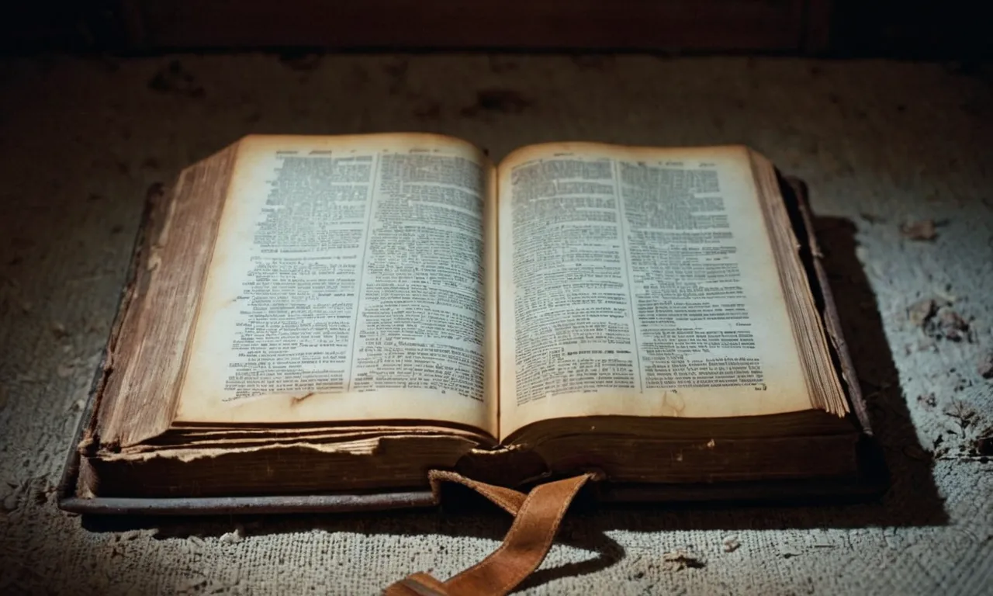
Comparing the surface at x=1, y=204 and the worn book cover, the smaller distance from the camera belongs to the worn book cover.
A string stretched from the worn book cover at pixel x=472, y=330 to the book page at pixel x=347, y=286 would measure 6.4 centimetres.
The book page at pixel x=347, y=286 sits 70.1 centimetres from the camera.
The surface at x=979, y=476 lies at a distance from the surface at x=1, y=204 of about 53.0 centimetres.
